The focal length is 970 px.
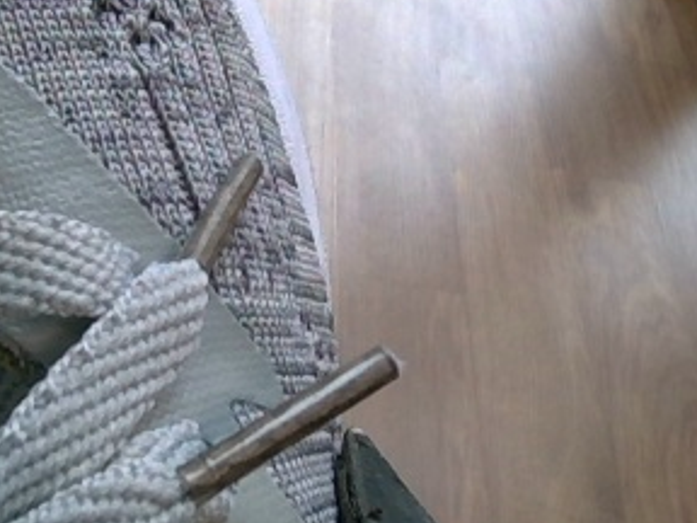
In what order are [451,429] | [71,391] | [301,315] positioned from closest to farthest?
[71,391], [301,315], [451,429]

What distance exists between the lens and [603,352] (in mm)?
780

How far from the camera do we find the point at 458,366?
72.2 cm

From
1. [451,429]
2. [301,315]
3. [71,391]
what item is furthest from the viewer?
[451,429]

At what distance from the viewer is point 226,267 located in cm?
8.6

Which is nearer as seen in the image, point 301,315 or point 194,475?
point 194,475

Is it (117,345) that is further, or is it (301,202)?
(301,202)

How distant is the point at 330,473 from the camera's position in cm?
8.6

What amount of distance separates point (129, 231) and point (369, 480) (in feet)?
0.101

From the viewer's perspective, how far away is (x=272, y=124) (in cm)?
9.6

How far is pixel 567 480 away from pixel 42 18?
0.660 meters

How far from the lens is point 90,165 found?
83mm

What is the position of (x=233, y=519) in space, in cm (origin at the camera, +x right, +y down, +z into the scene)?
(-0.9, 2.0, 7.6)

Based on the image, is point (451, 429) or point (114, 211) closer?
point (114, 211)

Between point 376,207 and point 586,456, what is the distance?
24.5 centimetres

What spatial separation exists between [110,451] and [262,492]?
16mm

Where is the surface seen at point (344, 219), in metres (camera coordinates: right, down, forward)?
(-0.004, -0.033, 0.760)

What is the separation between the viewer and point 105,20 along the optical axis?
90 millimetres

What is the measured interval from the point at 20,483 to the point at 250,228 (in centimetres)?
3.4

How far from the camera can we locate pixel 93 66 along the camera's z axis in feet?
0.288

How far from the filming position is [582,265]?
825 millimetres

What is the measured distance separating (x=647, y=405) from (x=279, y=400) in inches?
28.47

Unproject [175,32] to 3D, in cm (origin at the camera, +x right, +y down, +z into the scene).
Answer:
(-1.7, -2.3, 9.4)
